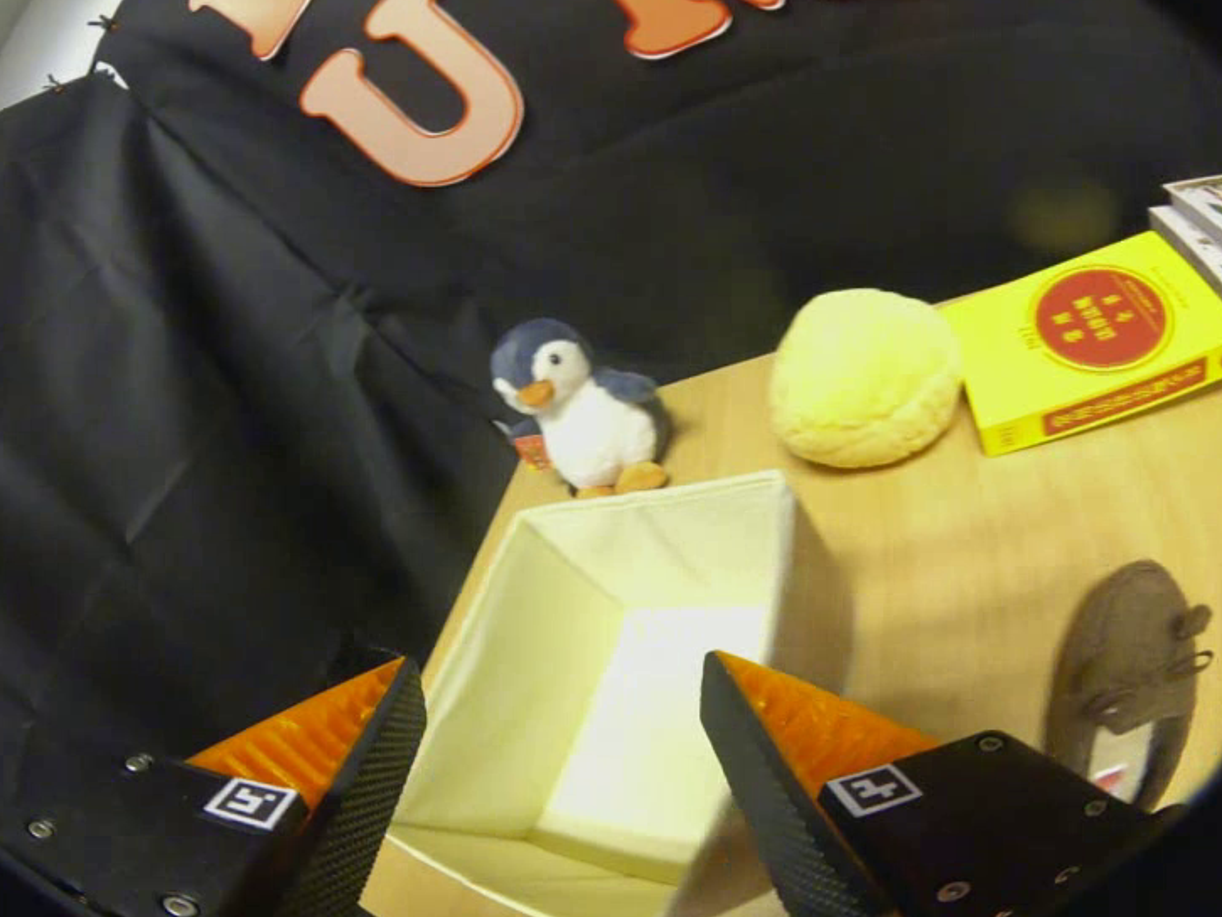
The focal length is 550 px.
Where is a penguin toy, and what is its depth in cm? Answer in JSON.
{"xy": [577, 405], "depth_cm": 50.8}
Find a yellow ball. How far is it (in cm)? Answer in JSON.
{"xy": [863, 376], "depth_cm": 33.5}
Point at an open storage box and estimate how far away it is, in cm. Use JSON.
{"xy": [644, 553], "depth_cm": 34.6}
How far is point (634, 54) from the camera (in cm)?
43.4
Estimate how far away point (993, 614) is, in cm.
24.5
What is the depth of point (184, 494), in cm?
67.1
